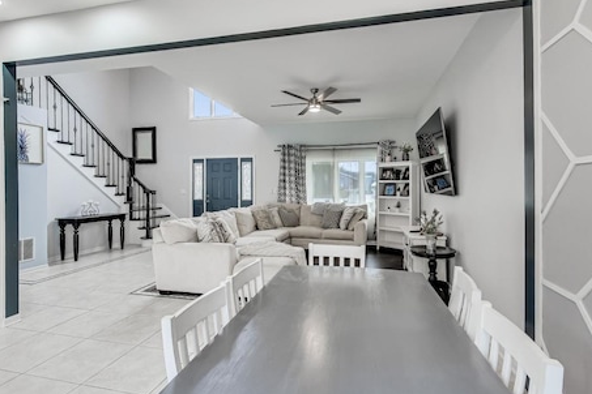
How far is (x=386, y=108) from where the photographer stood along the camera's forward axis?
256 inches

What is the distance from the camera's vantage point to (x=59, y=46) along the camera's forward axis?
3.03 m

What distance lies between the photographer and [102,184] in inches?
280

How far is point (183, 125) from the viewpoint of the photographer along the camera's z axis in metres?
8.98

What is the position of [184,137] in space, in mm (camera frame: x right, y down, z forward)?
(-2790, -1509, 8969)

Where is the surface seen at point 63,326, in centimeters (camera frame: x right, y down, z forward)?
(-204, 113, 318)

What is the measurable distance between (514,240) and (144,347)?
2.75m

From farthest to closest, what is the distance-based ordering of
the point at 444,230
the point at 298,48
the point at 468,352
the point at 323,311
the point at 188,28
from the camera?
1. the point at 444,230
2. the point at 298,48
3. the point at 188,28
4. the point at 323,311
5. the point at 468,352

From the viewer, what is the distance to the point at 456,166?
12.3ft

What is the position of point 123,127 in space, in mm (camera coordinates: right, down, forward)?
(-4383, -1792, 9071)

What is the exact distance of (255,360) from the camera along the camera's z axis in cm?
106

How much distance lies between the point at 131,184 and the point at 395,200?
577 cm

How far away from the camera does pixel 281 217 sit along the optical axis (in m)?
7.04

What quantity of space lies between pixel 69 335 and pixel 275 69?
3.41 meters

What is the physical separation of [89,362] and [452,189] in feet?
11.4

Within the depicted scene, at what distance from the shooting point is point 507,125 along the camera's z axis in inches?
94.4

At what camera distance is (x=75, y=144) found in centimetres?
718

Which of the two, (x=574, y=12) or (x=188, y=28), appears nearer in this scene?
(x=574, y=12)

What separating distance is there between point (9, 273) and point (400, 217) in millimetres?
5995

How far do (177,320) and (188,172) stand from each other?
27.1 feet

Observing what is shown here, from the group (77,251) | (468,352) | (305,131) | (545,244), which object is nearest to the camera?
(468,352)

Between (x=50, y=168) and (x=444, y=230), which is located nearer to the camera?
(x=444, y=230)

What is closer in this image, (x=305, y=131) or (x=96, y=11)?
(x=96, y=11)
